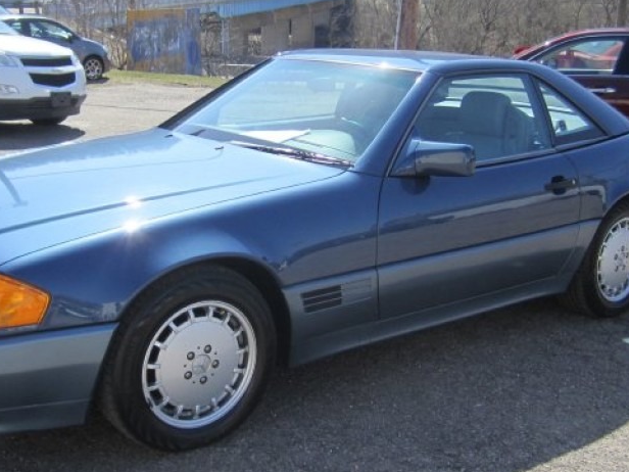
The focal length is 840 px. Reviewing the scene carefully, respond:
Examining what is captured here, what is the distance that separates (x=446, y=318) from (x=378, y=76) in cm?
121

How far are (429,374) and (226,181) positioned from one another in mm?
1367

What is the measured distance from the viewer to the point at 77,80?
1066 cm

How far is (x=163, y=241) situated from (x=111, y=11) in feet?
101

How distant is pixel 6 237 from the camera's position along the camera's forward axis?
2866 mm

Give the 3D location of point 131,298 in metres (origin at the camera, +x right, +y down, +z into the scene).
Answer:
(-0.63, 0.21, 2.85)

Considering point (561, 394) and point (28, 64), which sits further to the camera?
point (28, 64)

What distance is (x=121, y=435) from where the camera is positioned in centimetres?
324

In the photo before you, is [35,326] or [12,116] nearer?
[35,326]

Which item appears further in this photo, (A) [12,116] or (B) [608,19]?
(B) [608,19]

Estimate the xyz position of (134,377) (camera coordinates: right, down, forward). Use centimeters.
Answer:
(-63, 49, 292)

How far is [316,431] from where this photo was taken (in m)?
3.38

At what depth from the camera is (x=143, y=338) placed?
2906 millimetres

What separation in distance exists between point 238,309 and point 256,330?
127 millimetres

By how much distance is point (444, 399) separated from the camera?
3.74 metres

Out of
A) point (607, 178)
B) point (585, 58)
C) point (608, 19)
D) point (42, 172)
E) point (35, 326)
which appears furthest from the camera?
point (608, 19)

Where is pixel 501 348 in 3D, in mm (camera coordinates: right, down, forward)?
(949, 573, 4353)

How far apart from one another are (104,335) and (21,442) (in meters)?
0.69

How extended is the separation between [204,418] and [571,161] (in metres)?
2.42

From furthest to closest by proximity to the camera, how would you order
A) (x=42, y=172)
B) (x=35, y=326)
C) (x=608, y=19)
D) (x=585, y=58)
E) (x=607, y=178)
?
(x=608, y=19), (x=585, y=58), (x=607, y=178), (x=42, y=172), (x=35, y=326)

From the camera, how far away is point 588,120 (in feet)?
15.6

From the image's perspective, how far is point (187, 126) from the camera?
14.3ft

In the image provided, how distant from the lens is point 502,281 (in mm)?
4138
